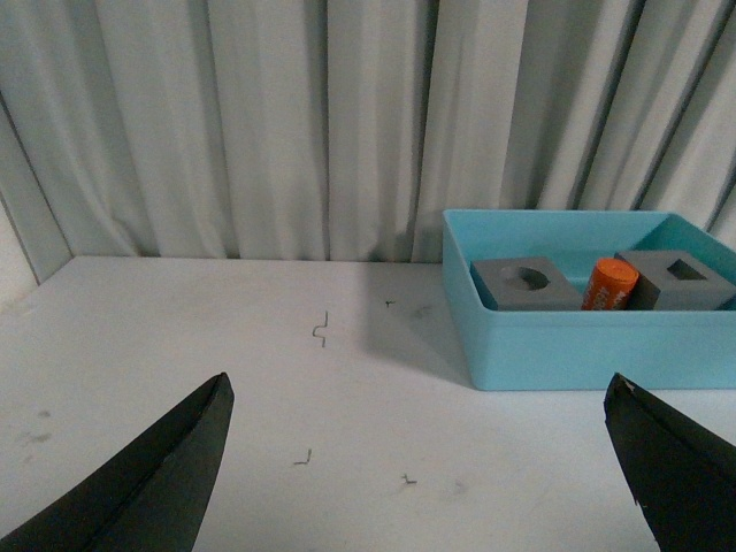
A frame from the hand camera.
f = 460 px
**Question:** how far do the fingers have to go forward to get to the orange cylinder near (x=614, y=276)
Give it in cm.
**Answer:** roughly 33.5 cm

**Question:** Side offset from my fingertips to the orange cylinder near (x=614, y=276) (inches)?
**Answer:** right by 9.7 in

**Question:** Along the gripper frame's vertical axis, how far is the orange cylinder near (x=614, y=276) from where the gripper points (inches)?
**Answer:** down by 6.3 in

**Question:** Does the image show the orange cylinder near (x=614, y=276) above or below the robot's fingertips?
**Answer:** above

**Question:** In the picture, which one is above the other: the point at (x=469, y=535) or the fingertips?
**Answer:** the fingertips

